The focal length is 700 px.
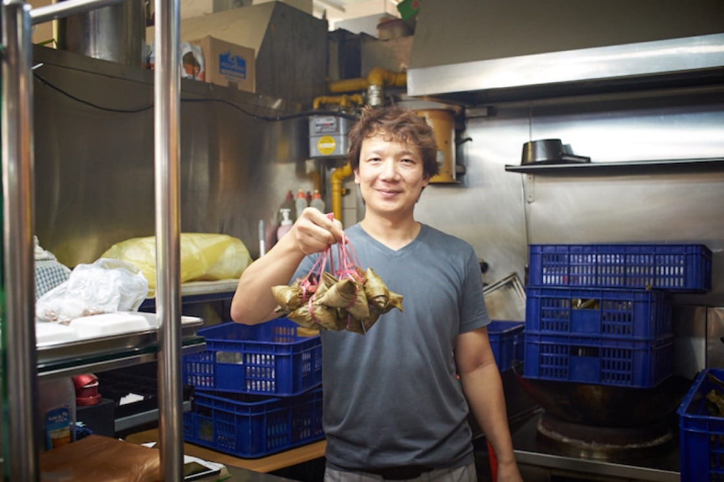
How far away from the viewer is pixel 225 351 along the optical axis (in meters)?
2.64

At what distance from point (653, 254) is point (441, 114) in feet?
4.30

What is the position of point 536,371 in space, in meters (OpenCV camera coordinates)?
(0.71, 0.53, 2.85)

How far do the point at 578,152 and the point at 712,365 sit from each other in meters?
1.19

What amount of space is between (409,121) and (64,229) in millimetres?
1561

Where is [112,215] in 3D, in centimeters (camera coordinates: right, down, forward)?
(-105, -11, 296)

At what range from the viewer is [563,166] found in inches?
131

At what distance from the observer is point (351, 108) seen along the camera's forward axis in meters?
4.06

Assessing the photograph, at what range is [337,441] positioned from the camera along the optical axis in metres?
1.79

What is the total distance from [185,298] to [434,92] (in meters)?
1.44

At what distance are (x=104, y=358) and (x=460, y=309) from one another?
114cm

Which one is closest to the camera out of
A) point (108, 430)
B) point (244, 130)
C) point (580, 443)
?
point (108, 430)

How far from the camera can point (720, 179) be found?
3252 mm

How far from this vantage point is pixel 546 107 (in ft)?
11.9

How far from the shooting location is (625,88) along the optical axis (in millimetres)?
3361

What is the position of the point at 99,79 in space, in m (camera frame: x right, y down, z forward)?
(-1.07, -0.66, 2.87)

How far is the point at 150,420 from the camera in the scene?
1.77m

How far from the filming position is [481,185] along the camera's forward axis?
3.83 meters

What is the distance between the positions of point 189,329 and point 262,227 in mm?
2510

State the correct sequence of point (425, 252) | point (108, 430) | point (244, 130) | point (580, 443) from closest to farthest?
point (108, 430) < point (425, 252) < point (580, 443) < point (244, 130)

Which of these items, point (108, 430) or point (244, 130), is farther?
point (244, 130)

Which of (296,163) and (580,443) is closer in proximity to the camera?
(580,443)

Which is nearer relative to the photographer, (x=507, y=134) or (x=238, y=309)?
(x=238, y=309)
